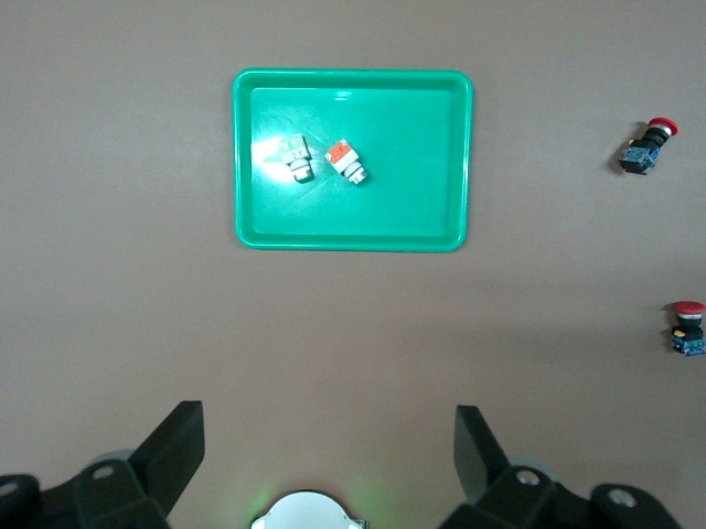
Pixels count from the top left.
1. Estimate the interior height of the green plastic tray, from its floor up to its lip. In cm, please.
Roughly 2.2 centimeters.
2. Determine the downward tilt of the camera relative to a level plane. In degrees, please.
Roughly 82°.
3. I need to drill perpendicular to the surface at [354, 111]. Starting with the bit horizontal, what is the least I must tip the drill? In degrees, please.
Roughly 90°.
